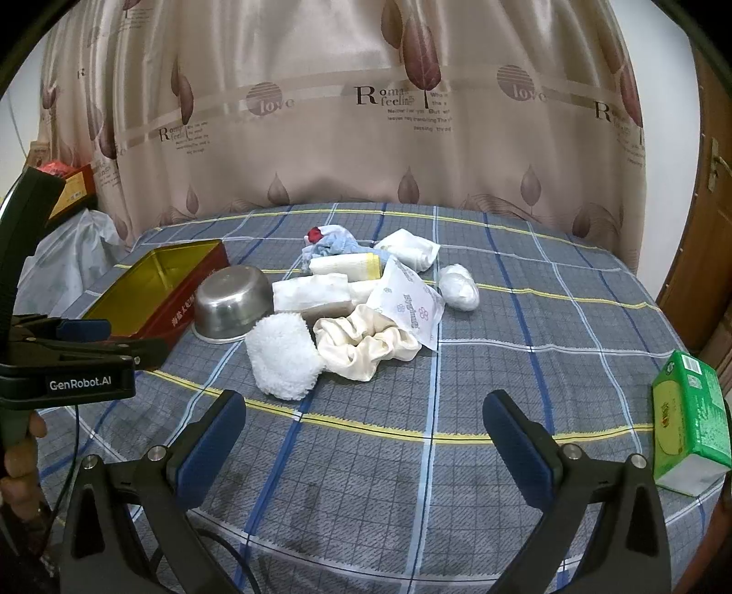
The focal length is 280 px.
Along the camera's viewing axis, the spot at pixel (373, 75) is 393 millimeters out.
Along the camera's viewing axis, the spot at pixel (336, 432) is 202 millimeters out.
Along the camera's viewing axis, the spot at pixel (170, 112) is 454 millimeters out.
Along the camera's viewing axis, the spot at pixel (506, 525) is 129 millimeters out.
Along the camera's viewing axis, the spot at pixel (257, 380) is 226 millimeters out.
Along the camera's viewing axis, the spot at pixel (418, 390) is 233 millimeters out.
